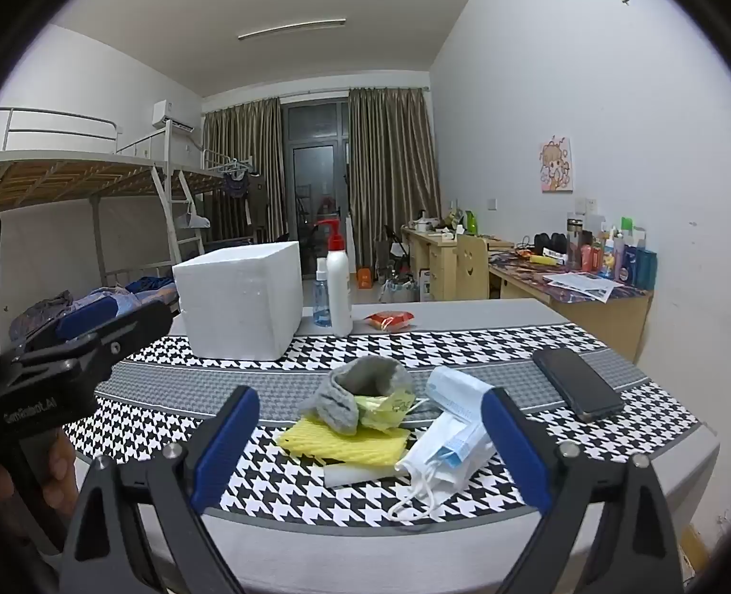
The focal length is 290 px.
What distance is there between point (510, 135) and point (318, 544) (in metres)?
2.284

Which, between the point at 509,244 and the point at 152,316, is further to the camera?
the point at 509,244

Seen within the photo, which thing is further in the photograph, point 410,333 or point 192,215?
point 192,215

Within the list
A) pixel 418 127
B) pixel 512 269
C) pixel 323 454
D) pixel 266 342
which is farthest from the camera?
pixel 418 127

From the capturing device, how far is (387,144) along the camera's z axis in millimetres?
3588

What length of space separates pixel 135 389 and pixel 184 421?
0.142 meters

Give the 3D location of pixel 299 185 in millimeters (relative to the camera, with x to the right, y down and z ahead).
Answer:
(-936, -1598, 3882)

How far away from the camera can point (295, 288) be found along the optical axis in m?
0.517

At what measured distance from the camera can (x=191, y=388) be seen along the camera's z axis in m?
0.344

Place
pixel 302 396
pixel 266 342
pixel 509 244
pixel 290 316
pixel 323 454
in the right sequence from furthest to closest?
1. pixel 509 244
2. pixel 290 316
3. pixel 266 342
4. pixel 302 396
5. pixel 323 454

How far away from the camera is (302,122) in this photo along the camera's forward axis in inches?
142.17

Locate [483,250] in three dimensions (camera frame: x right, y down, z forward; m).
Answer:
(0.474, -0.191, 1.106)

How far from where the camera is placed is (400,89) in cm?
334.5

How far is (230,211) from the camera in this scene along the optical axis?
3.730 metres

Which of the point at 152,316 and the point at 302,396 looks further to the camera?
the point at 302,396

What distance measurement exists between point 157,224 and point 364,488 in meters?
3.608

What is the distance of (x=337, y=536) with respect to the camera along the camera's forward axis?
158 mm

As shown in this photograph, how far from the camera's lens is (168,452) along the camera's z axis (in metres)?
0.063

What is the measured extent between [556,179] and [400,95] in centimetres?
308.0

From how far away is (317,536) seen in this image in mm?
157

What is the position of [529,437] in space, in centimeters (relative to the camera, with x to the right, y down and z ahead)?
(5.2, 4.4, 7.3)

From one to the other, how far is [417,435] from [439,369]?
7.1 cm

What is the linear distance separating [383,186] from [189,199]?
254.8 cm
